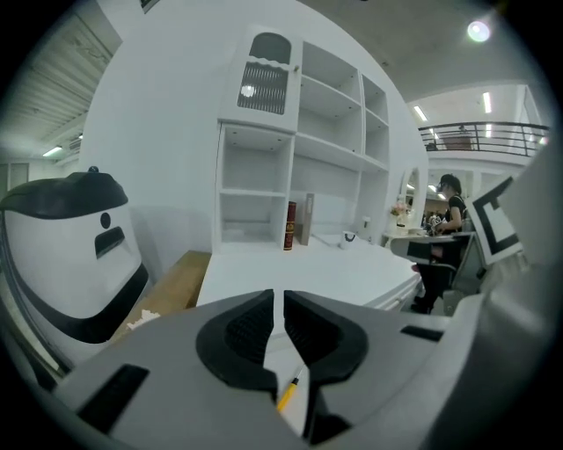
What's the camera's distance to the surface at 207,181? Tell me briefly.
It's about 0.654 m away.
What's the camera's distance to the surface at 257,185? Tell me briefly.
It's about 0.734 m away.
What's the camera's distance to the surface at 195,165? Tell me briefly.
It's about 0.614 m away.
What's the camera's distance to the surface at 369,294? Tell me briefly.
It's about 0.331 m away.
